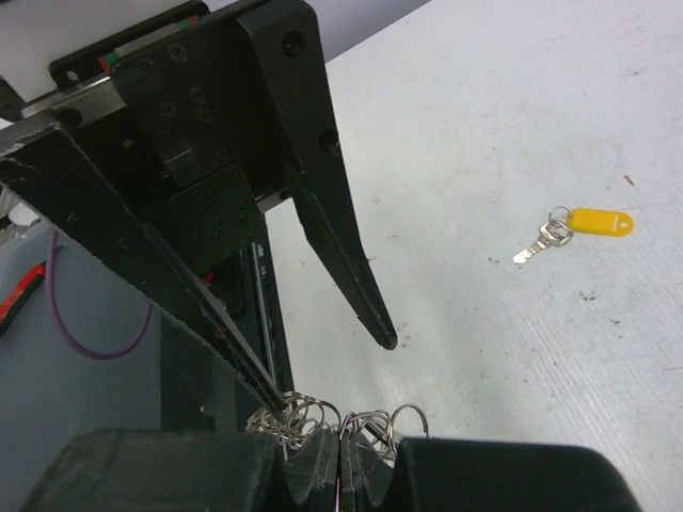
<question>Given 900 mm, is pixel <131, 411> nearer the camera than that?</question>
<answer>yes</answer>
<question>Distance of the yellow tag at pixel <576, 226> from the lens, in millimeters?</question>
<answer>~345 mm</answer>
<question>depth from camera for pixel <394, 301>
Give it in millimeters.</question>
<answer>~389 mm</answer>
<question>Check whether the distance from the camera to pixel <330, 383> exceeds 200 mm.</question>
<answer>yes</answer>
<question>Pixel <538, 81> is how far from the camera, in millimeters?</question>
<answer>~433 mm</answer>
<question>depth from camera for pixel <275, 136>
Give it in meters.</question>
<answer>~0.148 m</answer>
